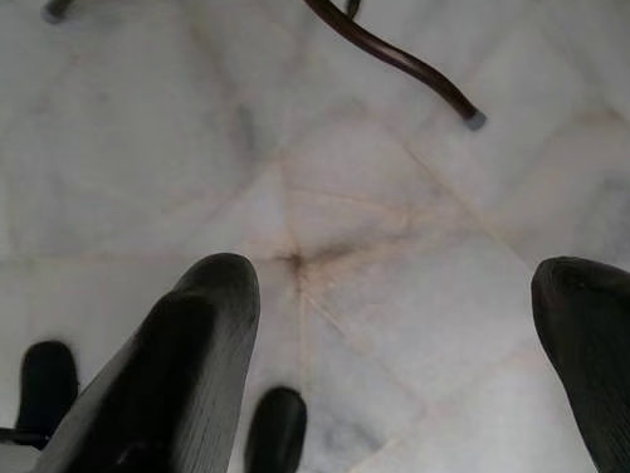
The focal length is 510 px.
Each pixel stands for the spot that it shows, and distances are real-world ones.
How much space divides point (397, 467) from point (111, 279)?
1.446ft

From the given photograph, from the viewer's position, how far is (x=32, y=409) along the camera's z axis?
0.635 meters

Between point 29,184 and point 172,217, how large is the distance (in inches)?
8.33

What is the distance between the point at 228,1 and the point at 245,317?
0.778 m

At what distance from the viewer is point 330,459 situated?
62.6 cm

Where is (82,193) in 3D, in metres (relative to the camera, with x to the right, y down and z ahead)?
(-0.321, -0.059, 0.704)

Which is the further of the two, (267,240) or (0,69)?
(0,69)

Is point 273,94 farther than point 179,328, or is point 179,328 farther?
point 273,94

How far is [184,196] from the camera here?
27.42 inches

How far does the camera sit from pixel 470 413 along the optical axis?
2.073 ft

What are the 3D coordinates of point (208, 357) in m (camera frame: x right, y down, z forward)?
(-0.014, 0.016, 0.067)

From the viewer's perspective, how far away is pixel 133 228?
691 mm

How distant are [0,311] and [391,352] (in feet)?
1.701

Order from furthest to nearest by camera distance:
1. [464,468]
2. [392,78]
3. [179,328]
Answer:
[392,78] → [464,468] → [179,328]

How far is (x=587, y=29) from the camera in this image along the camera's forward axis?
0.799m

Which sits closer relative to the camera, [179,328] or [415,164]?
[179,328]

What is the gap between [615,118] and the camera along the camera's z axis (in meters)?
0.724

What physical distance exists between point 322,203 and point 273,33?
0.266 m

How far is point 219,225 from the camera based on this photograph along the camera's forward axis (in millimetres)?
687

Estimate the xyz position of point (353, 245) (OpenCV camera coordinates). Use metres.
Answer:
(0.051, 0.014, 0.675)

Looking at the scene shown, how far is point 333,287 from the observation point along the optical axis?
66.6cm

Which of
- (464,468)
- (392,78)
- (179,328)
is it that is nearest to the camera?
(179,328)
